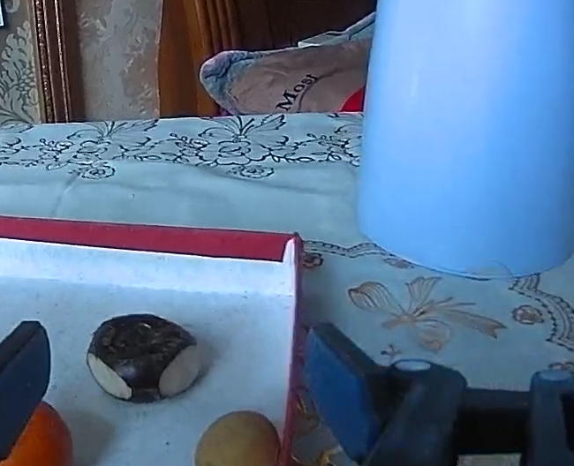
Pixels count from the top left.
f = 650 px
I need to know which is nearer the camera, point column 279, row 88 or point column 323, row 154.

Point column 323, row 154

How far away does point column 169, row 432 sit from the point where this was shot?

0.242 m

Point column 469, row 245 vs point column 52, row 431: how much deeper into the scene is the first?

0.159 m

